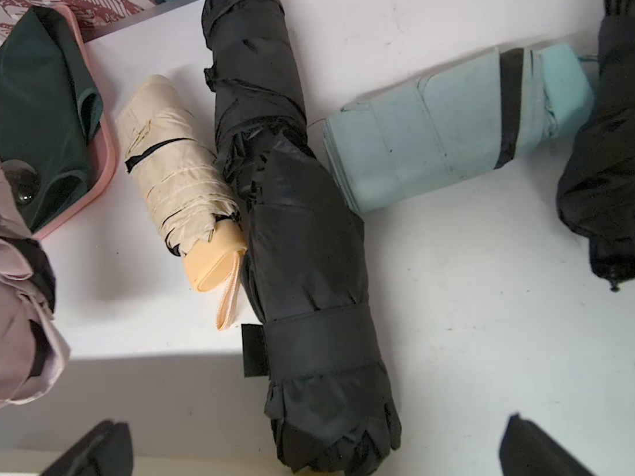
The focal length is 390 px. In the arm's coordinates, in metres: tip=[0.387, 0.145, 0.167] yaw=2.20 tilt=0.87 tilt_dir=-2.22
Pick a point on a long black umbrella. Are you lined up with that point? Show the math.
Long black umbrella: pixel (330, 410)
Spot straight below the gripper: (388, 405)
Error right in the picture ≈ -0.028 m
Error up in the picture ≈ -0.002 m
Picture right, in the arm's axes = (cos(yaw), sin(yaw)) = (cos(2.20), sin(2.20)) = (-0.589, 0.808)
Picture up, in the arm's axes = (-sin(yaw), cos(yaw)) = (-0.808, -0.589)
Move = error right × picture right + error up × picture up = -0.028 × (-0.589, 0.808) + (-0.002) × (-0.808, -0.589) = (0.018, -0.021) m
New position = tip + move = (0.387, 0.145) + (0.018, -0.021) = (0.405, 0.124) m
Length of the move = √(0.018² + (-0.021)²) = 0.028 m
Lined up (within 0.02 m)? 0.028 ≥ 0.02, so no
